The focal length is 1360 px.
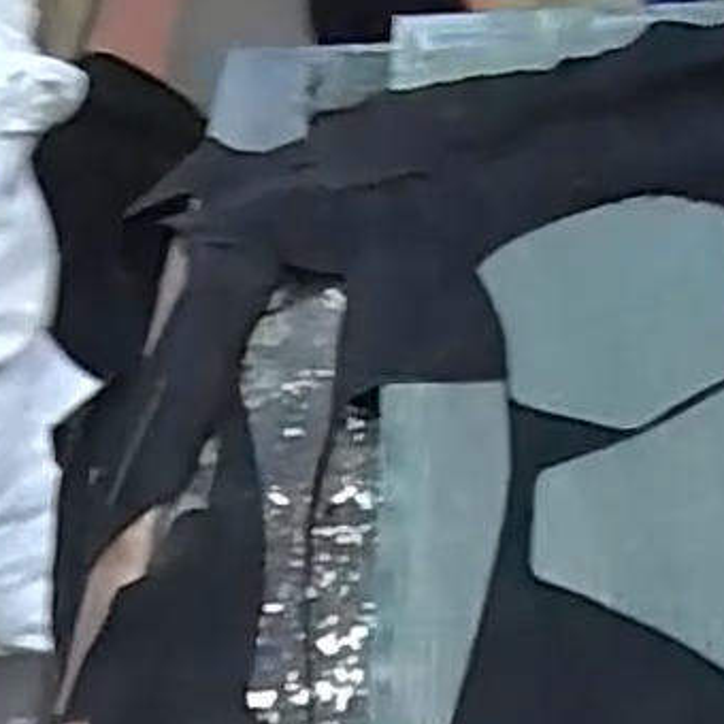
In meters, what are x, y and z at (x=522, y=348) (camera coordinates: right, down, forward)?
(0.090, -0.008, 0.761)

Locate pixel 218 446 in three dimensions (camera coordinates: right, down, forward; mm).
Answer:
(-79, 46, 761)

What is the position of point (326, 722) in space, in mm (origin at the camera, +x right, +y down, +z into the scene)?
(-16, 164, 626)

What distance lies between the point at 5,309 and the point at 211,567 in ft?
3.372

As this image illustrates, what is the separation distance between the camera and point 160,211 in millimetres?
918

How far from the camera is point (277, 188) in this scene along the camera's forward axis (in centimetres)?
93.9

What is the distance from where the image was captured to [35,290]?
1743 mm

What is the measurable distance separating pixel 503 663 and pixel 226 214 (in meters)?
0.417

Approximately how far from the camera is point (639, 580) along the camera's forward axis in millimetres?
636

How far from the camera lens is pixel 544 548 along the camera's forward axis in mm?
652

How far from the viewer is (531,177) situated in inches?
35.10

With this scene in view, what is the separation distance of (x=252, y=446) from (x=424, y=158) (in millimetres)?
270

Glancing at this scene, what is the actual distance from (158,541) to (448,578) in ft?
0.528

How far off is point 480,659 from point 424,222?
1.144 ft

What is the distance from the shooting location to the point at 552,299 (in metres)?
0.796

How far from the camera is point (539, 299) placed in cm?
79.6

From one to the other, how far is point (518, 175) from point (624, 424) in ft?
0.788

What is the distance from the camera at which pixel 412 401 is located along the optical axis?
29.71 inches
